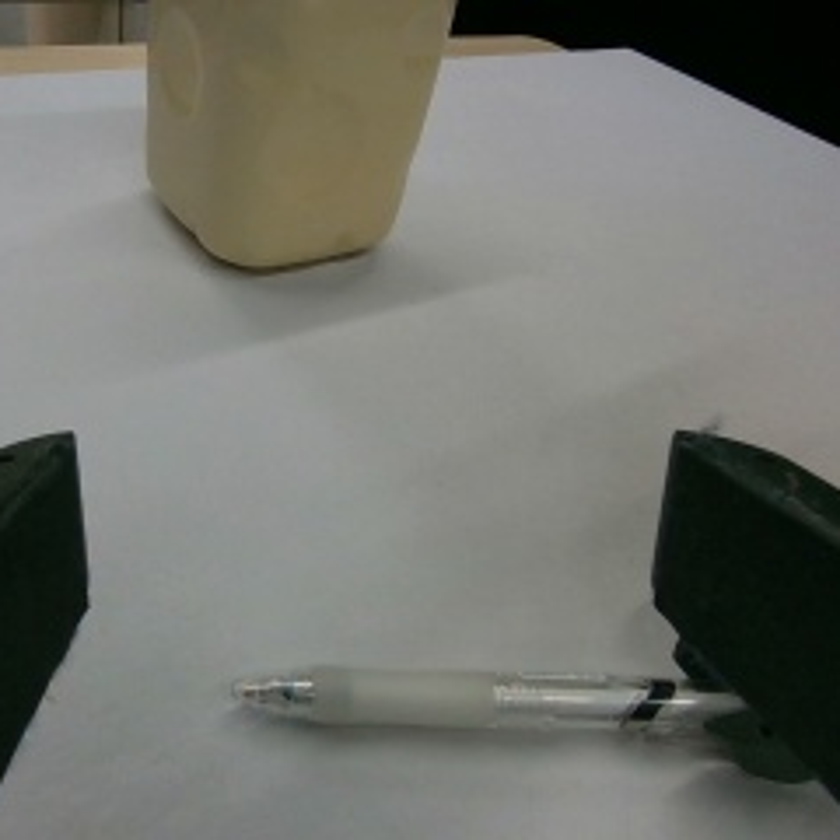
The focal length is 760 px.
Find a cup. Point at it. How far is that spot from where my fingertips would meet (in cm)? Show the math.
Where the fingertips would meet: pixel (375, 470), depth ~ 11.4 cm
Cup: pixel (299, 113), depth ~ 23.5 cm
Forward = object depth - fingertip depth = 23.5 - 11.4 = 12.1 cm
Right of the fingertips ~ -1.3 cm
Down from the fingertips ~ -10.3 cm
Straight-line distance = sqrt(forward**2 + right**2 + down**2) = sqrt(12.1**2 + (-1.3)**2 + (-10.3)**2) = 15.9 cm
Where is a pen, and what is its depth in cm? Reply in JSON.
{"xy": [463, 698], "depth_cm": 16.0}
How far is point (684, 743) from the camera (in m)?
0.171
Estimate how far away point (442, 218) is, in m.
0.344
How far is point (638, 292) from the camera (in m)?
0.326
